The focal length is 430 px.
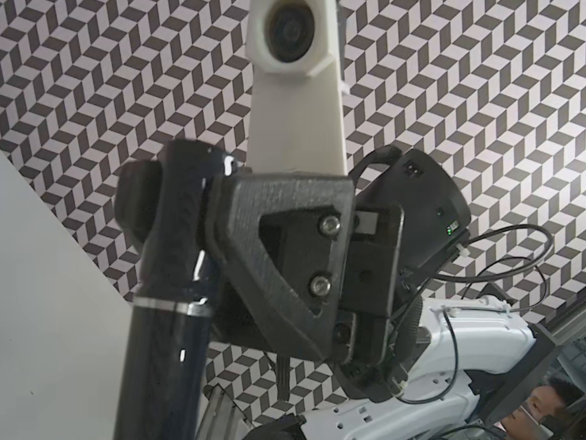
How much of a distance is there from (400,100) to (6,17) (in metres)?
0.612

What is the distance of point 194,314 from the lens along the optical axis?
0.336ft

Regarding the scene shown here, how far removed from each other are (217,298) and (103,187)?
64.5cm

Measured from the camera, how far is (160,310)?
3.92 inches

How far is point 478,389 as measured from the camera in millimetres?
470

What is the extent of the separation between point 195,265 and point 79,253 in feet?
1.962

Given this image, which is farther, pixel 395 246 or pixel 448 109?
pixel 448 109

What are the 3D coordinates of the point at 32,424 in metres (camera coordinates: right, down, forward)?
(-0.223, 0.165, 0.333)

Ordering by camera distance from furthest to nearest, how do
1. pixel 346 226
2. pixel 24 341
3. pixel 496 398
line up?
pixel 496 398, pixel 24 341, pixel 346 226

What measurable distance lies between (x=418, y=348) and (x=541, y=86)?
530 millimetres

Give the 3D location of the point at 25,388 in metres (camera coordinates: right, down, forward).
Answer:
(-0.241, 0.144, 0.353)

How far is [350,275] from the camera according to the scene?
0.183 meters

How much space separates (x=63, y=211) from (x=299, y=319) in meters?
0.659

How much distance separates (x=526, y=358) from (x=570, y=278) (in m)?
0.328

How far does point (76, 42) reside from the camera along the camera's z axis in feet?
2.202

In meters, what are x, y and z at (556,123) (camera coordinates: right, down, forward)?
(0.391, -0.130, 0.704)

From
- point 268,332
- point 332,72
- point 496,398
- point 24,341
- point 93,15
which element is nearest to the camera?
point 268,332

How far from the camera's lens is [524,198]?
711mm

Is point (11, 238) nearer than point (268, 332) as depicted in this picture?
No

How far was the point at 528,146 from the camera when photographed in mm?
705

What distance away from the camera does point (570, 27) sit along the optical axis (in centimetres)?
69.6

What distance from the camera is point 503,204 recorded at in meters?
0.711

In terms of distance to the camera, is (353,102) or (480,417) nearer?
(480,417)
